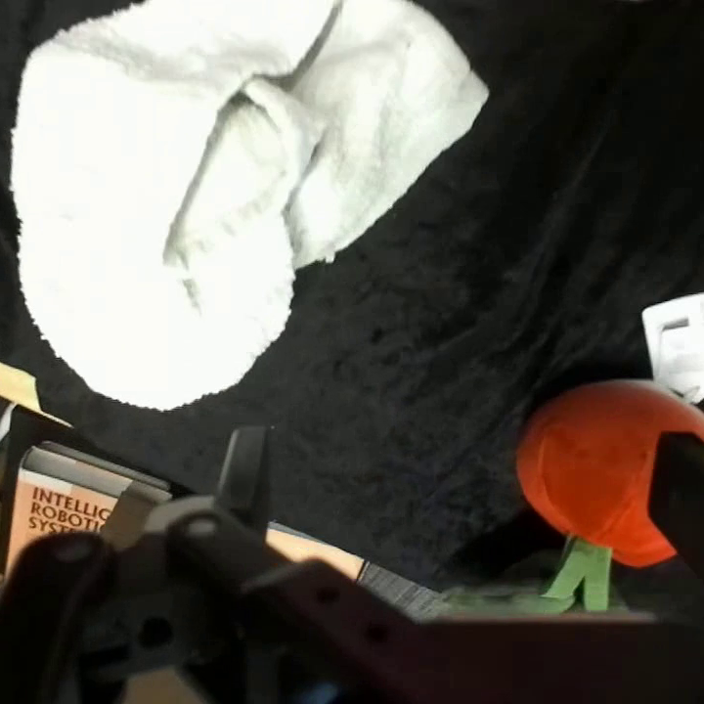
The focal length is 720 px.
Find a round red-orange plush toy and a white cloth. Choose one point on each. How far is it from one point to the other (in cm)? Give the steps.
Round red-orange plush toy: at (592, 433), depth ≈ 28.3 cm
White cloth: at (235, 123), depth ≈ 22.4 cm
Gap across the image ≈ 16.8 cm
Depth gap = 28.3 - 22.4 = 5.9 cm
Distance = sqrt(gap across the image^2 + depth gap^2) = sqrt(16.8^2 + 5.9^2) = 17.8 cm
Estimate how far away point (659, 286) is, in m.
0.298
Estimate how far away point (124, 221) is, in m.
0.231
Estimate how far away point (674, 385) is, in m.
0.320
